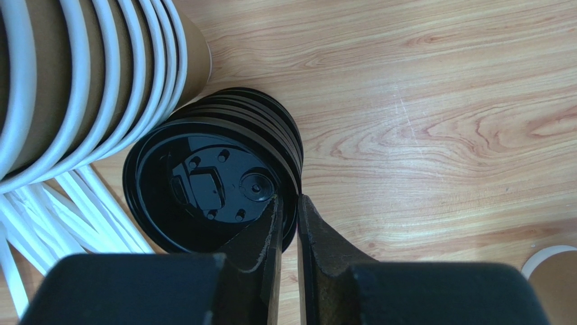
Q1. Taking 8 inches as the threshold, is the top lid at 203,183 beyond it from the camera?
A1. nope

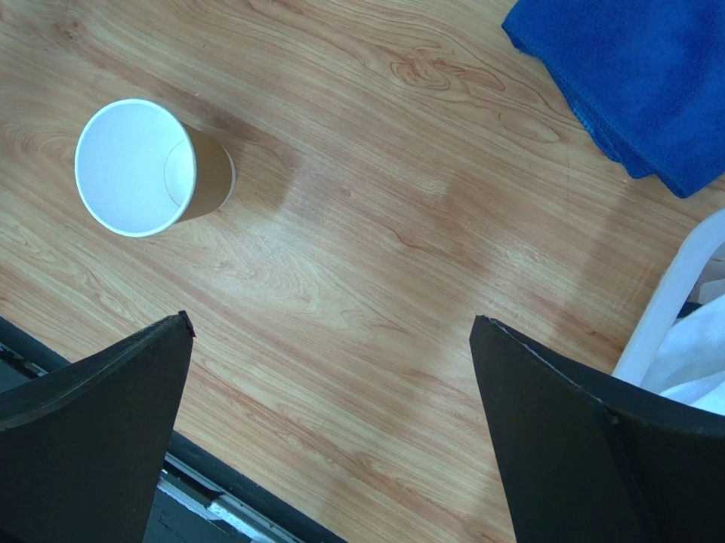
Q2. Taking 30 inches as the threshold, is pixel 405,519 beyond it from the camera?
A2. nope

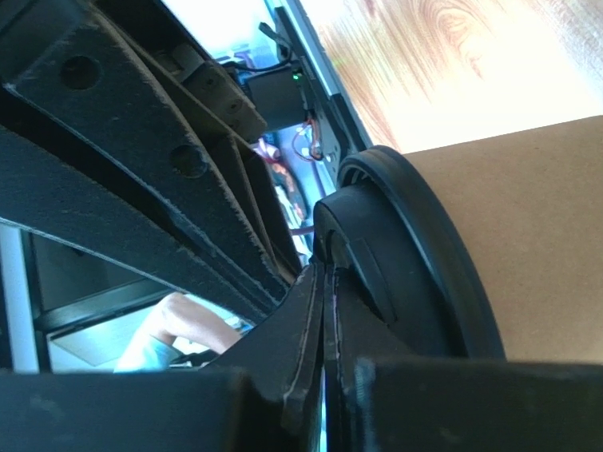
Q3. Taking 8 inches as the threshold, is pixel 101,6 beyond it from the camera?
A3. nope

